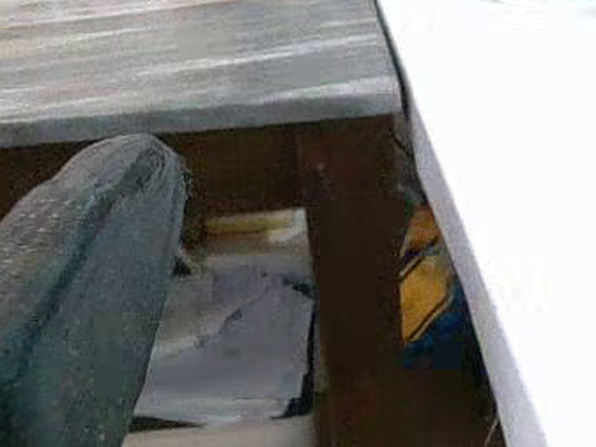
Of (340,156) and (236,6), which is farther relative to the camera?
(236,6)

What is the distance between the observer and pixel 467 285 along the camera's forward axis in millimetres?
287

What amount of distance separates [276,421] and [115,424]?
85.2 centimetres

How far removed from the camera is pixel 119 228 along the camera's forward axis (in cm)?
8.1

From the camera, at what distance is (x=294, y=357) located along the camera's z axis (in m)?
0.911

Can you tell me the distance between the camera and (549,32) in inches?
19.12

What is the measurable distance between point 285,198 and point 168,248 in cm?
38.4

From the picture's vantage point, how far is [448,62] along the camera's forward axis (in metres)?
0.453

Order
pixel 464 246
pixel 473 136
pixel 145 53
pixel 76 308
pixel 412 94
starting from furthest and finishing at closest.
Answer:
1. pixel 145 53
2. pixel 412 94
3. pixel 473 136
4. pixel 464 246
5. pixel 76 308

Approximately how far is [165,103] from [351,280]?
186 mm

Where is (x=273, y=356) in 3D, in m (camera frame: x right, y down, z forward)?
(-0.029, 0.163, 0.918)

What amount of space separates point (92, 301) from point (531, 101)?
1.157ft

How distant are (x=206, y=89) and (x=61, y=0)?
0.958 ft

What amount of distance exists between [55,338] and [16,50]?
52.3 centimetres

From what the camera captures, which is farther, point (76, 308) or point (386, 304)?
point (386, 304)

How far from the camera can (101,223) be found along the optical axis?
7.7 centimetres

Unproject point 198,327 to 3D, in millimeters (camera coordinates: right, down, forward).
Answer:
(-123, 131, 947)

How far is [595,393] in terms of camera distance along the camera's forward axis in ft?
0.666

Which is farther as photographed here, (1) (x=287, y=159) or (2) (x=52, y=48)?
(2) (x=52, y=48)

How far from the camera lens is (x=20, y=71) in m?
0.499

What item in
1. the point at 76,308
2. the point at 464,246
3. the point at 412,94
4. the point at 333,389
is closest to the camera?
the point at 76,308

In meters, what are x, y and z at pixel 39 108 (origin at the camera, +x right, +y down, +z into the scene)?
(-0.150, -0.068, 0.436)

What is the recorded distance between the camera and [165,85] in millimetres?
448
